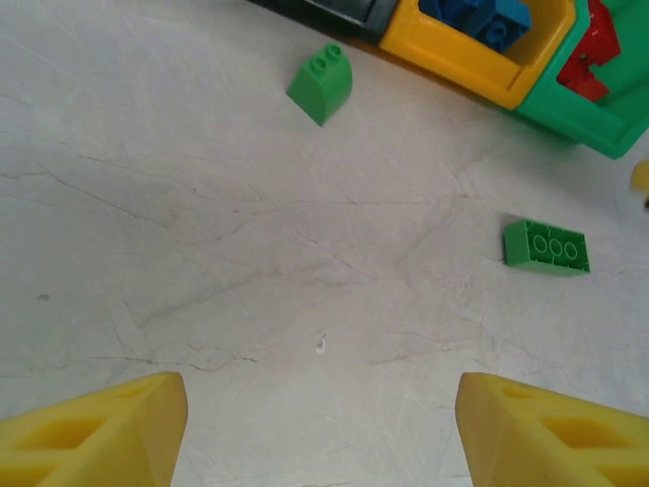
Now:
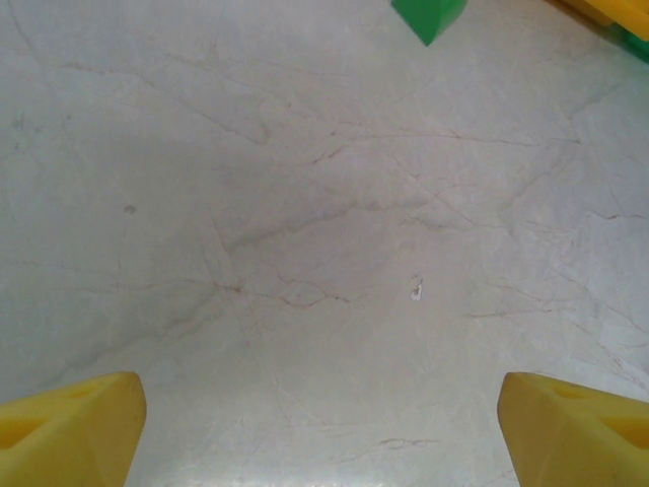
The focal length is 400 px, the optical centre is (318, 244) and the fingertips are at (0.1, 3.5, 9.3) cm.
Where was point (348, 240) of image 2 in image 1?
[253, 306]
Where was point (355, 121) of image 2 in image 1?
[256, 198]
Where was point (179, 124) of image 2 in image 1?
[91, 216]
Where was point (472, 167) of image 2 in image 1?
[367, 228]
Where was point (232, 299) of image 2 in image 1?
[144, 370]
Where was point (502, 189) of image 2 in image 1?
[397, 244]
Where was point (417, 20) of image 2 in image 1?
[310, 106]
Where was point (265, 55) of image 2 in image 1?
[170, 148]
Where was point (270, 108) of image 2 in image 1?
[176, 194]
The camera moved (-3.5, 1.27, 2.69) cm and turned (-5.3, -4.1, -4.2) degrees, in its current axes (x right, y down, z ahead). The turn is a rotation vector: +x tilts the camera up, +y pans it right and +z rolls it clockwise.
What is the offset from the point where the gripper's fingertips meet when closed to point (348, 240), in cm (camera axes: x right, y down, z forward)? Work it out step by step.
In image 1: (253, 306)
Lens distortion: small
Corrected for the turn = (253, 306) rotated by (5.3, 4.1, 4.2) degrees = (280, 264)
Parallax in x = 280 - 348 = -68 px
Pixels from centre = 280 - 318 = -38 px
Depth = (focal length * move right - pixels from centre * move ahead) / parallax = (400 * (-3.5) - (-38) * 2.69) / (-68) = (-1400 - (-102.22)) / (-68) = -1297.78 / (-68) = 19.1 cm
Right of the camera = (x - centre x) * depth / focal length = (348 - 318) * 19.1 / 400 = 1.4 cm
Down from the camera = (y - centre y) * depth / focal length = (240 - 244) * 19.1 / 400 = -0.2 cm
Offset = (right, down, depth) - fingertips = (1.4, -0.2, 19.1) - (0.1, 3.5, 9.3) = (1.3, -3.7, 9.8) cm
Between the fingers? no
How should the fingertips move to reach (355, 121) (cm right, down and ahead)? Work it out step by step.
In image 1: (256, 198)
Lens distortion: small
Corrected for the turn = (256, 198) rotated by (5.3, 4.1, 4.2) degrees = (289, 157)
Parallax in x = 289 - 355 = -66 px
Pixels from centre = 289 - 318 = -29 px
Depth = (focal length * move right - pixels from centre * move ahead) / parallax = (400 * (-3.5) - (-29) * 2.69) / (-66) = (-1400 - (-78.01)) / (-66) = -1321.99 / (-66) = 20.0 cm
Right of the camera = (x - centre x) * depth / focal length = (355 - 318) * 20.0 / 400 = 1.9 cm
Down from the camera = (y - centre y) * depth / focal length = (121 - 244) * 20.0 / 400 = -6.2 cm
Offset = (right, down, depth) - fingertips = (1.9, -6.2, 20.0) - (0.1, 3.5, 9.3) = (1.8, -9.7, 10.7) cm
Between the fingers? no
